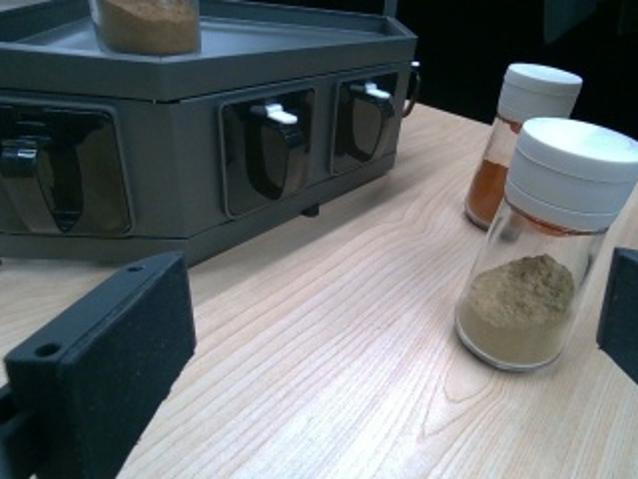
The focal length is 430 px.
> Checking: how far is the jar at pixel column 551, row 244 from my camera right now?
about 22.0 centimetres
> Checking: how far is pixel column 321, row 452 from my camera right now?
about 21.3 centimetres
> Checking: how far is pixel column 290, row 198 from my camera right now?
about 38.0 centimetres
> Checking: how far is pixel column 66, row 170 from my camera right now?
about 27.6 centimetres
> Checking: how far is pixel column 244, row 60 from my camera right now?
about 29.0 centimetres
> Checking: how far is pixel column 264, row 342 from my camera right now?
about 27.0 centimetres
